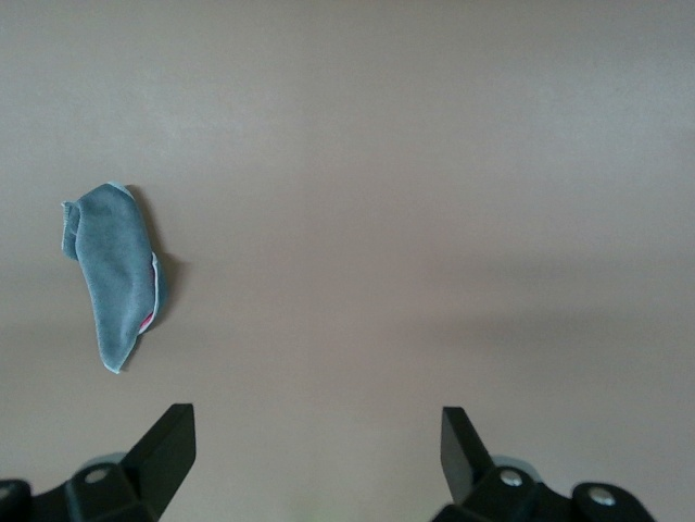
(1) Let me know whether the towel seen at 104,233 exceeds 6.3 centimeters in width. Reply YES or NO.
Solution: YES
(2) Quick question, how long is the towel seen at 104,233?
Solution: 19.5 centimeters
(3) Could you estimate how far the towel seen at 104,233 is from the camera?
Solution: 52.6 centimeters
